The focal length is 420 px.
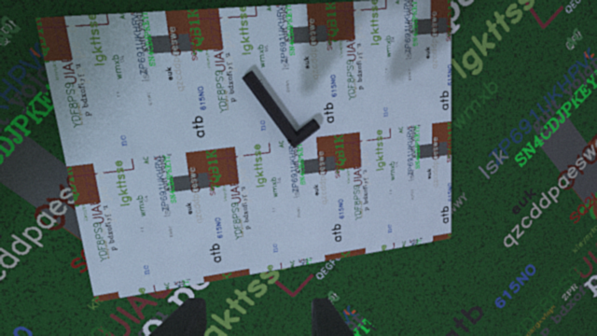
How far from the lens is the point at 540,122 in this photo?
25.3 cm

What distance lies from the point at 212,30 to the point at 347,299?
6.46 inches

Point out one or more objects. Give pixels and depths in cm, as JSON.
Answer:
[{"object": "hex key", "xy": [278, 113], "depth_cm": 19.9}, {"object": "book", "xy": [222, 160], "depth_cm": 20.3}]

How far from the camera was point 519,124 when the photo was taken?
249mm

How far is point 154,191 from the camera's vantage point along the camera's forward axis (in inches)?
7.81

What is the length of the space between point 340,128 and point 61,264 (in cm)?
15.2

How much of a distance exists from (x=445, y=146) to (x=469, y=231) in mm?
63

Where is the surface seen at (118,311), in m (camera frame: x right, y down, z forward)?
(-0.092, 0.074, 0.218)

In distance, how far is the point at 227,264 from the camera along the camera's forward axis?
21.4 cm

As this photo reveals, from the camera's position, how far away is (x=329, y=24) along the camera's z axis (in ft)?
0.66

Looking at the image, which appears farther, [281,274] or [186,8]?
[281,274]

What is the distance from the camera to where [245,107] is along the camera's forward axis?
200mm

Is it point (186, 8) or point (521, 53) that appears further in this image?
point (521, 53)

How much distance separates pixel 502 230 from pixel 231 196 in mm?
170

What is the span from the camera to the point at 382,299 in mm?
253

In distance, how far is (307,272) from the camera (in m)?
0.24

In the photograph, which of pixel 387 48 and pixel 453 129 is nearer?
pixel 387 48

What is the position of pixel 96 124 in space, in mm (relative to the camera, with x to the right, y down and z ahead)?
(-89, -19, 187)
